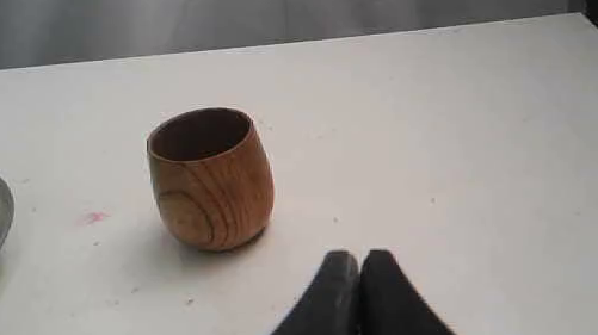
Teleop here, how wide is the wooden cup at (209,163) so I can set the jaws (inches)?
2.9 in
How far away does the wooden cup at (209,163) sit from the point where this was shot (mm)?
347 mm
